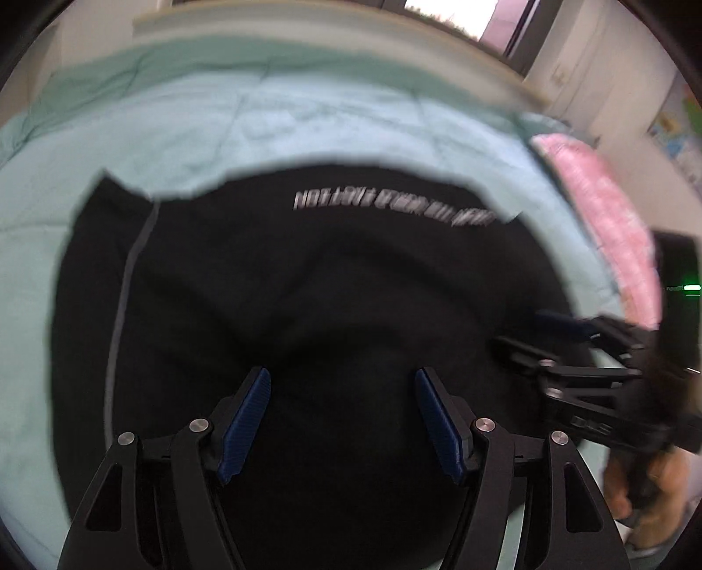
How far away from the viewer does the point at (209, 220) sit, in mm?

152mm

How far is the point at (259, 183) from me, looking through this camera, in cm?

16.5cm

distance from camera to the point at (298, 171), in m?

0.173m

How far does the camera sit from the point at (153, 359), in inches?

4.5in

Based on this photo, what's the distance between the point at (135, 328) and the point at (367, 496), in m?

0.147m

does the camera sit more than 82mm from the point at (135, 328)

yes

